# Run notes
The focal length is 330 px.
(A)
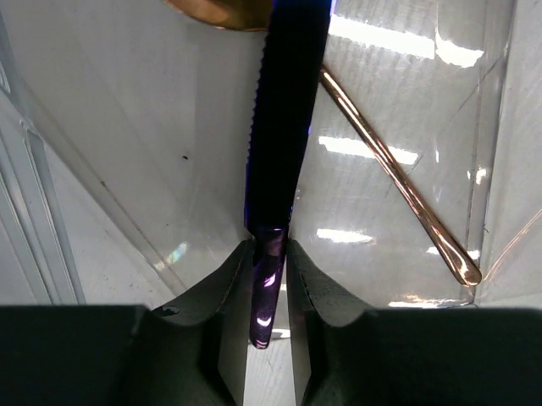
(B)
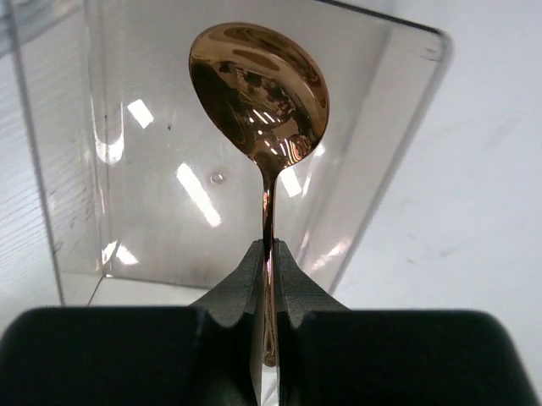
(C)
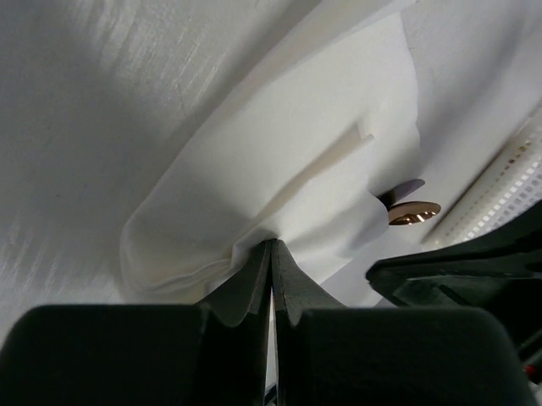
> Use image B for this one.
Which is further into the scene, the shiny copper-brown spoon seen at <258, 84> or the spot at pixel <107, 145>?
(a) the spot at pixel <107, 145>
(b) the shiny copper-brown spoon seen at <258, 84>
a
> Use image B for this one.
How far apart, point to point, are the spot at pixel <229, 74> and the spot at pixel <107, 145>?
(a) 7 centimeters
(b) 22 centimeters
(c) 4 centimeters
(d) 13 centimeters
d
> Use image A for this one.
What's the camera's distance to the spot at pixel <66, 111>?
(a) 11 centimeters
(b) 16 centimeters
a
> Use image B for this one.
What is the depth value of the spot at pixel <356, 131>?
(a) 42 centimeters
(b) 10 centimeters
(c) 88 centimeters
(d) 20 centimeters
d
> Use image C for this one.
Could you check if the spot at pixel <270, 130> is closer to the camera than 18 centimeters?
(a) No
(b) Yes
b
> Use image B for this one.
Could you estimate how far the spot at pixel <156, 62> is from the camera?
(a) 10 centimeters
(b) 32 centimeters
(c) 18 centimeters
c
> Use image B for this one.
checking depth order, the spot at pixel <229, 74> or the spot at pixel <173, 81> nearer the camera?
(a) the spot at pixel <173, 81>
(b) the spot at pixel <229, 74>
b
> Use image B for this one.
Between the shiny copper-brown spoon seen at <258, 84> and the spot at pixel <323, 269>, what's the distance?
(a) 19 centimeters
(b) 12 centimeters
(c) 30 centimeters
a
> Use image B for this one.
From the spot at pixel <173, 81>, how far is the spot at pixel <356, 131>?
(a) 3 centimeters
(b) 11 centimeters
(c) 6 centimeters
b
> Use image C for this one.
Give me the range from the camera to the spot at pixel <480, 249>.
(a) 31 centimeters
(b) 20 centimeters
b
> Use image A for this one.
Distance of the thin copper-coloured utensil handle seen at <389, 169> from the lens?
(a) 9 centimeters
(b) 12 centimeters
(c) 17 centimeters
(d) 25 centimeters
b
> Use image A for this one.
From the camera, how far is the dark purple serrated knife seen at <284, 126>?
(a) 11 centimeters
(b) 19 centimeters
a
